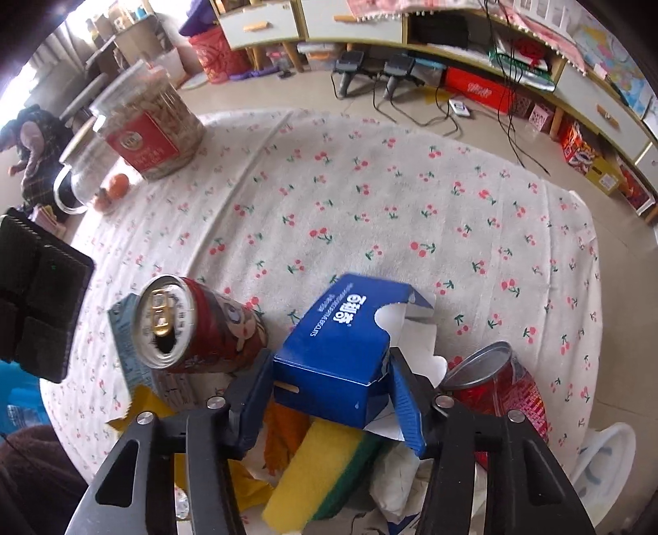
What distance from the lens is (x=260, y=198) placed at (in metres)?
0.210

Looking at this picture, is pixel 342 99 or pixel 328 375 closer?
pixel 328 375

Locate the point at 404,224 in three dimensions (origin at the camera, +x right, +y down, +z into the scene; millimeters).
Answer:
(57, -50, 186)

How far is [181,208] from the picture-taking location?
0.220 m

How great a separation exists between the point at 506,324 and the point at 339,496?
158 millimetres

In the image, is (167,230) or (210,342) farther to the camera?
(167,230)

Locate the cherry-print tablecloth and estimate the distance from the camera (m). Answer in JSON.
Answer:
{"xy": [370, 197], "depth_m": 0.196}

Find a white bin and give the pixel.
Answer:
(604, 461)

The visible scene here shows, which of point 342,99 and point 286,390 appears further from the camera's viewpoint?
point 342,99

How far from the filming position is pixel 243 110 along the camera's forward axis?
0.840 feet

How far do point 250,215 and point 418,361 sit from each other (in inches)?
6.89

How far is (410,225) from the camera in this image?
0.185 metres

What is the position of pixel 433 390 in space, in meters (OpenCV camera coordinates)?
(0.038, 0.037, 0.083)

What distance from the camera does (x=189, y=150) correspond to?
0.237 meters

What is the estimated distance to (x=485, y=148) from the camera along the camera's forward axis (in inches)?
22.72

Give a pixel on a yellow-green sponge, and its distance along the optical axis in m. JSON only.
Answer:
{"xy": [325, 465], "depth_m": 0.096}

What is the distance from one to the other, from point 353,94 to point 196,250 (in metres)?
0.858

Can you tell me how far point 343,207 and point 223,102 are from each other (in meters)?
1.099

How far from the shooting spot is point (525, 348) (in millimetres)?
145

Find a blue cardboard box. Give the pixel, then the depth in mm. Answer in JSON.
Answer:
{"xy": [349, 325], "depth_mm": 123}

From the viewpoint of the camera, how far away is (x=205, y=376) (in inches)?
6.81

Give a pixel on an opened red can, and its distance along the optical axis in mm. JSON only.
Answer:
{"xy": [193, 325], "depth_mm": 98}
